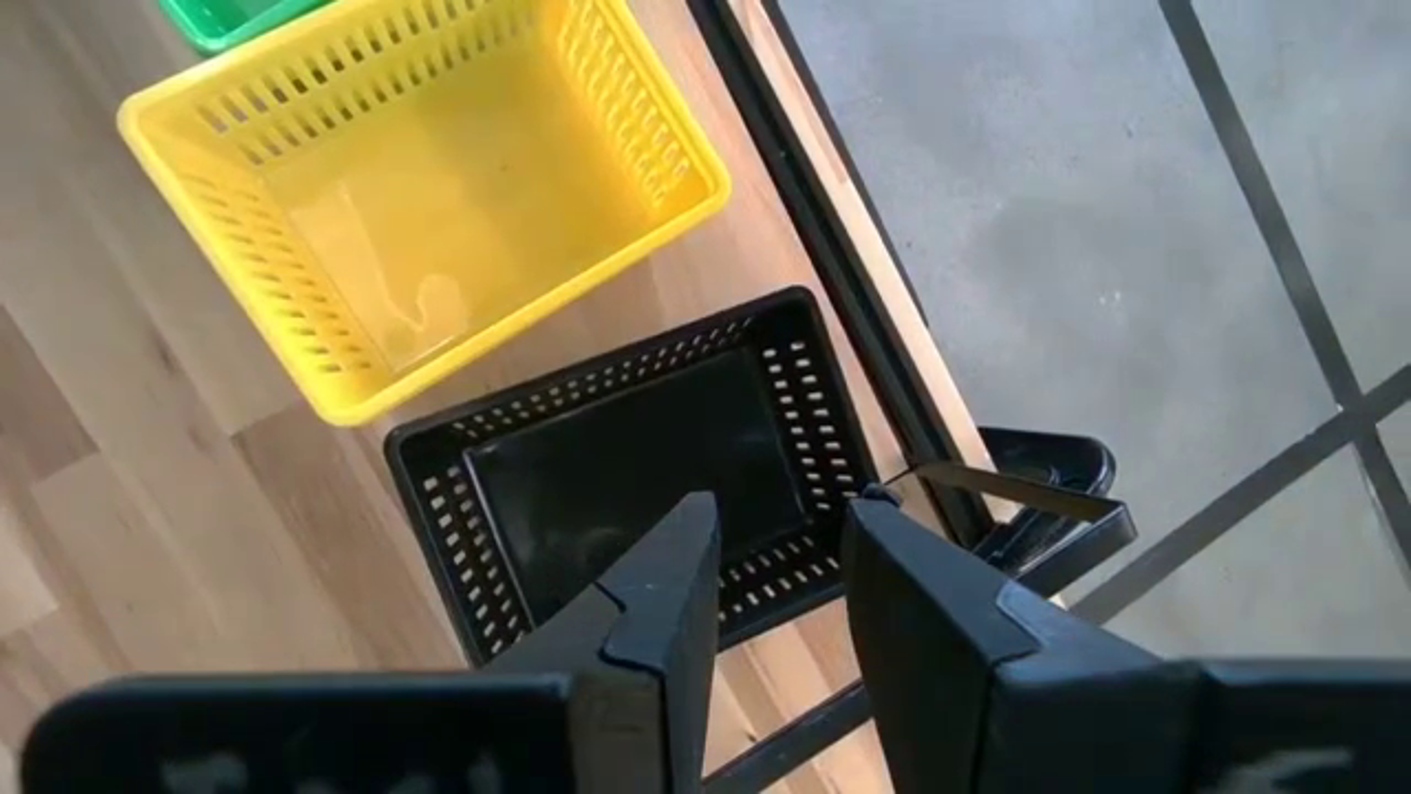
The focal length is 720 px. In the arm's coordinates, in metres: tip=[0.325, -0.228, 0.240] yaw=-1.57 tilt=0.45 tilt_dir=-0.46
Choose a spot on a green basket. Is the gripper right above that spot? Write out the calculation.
Green basket: pixel (212, 31)
Spot straight below the gripper: (641, 463)
Offset right in the image: about -0.155 m
Offset up in the image: about 0.152 m
Image right, in the arm's axes = (cos(yaw), sin(yaw)) = (cos(-1.57), sin(-1.57)) = (0.001, -1.000)
Image up, in the arm's axes = (-sin(yaw), cos(yaw)) = (1.000, 0.001)
Move = offset right * image right + offset up * image up = -0.155 * (0.001, -1.000) + 0.152 * (1.000, 0.001) = (0.152, 0.155) m
Goal = tip + move = (0.325, -0.228) + (0.152, 0.155) = (0.477, -0.073) m
Distance to move = sqrt(0.152^2 + 0.155^2) = 0.217 m
Lined up (within 0.02 m)? 0.217 >= 0.02, so no
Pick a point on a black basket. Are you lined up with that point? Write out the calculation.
Black basket: pixel (541, 473)
Spot straight below the gripper: (641, 463)
Offset right in the image: about -0.042 m
Offset up in the image: about -0.004 m
Image right, in the arm's axes = (cos(yaw), sin(yaw)) = (cos(-1.57), sin(-1.57)) = (0.001, -1.000)
Image up, in the arm's axes = (-sin(yaw), cos(yaw)) = (1.000, 0.001)
Move = offset right * image right + offset up * image up = -0.042 * (0.001, -1.000) + (-0.004) * (1.000, 0.001) = (-0.004, 0.042) m
Goal = tip + move = (0.325, -0.228) + (-0.004, 0.042) = (0.321, -0.186) m
Distance to move = sqrt((-0.004)^2 + 0.042^2) = 0.042 m
Lined up (within 0.02 m)? 0.042 >= 0.02, so no
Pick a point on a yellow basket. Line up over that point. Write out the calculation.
Yellow basket: pixel (428, 157)
Spot straight below the gripper: (641, 463)
Offset right in the image: about -0.089 m
Offset up in the image: about 0.125 m
Image right, in the arm's axes = (cos(yaw), sin(yaw)) = (cos(-1.57), sin(-1.57)) = (0.001, -1.000)
Image up, in the arm's axes = (-sin(yaw), cos(yaw)) = (1.000, 0.001)
Move = offset right * image right + offset up * image up = -0.089 * (0.001, -1.000) + 0.125 * (1.000, 0.001) = (0.125, 0.089) m
Goal = tip + move = (0.325, -0.228) + (0.125, 0.089) = (0.450, -0.139) m
Distance to move = sqrt(0.125^2 + 0.089^2) = 0.153 m
Lined up already (within 0.02 m)? 0.153 >= 0.02, so no
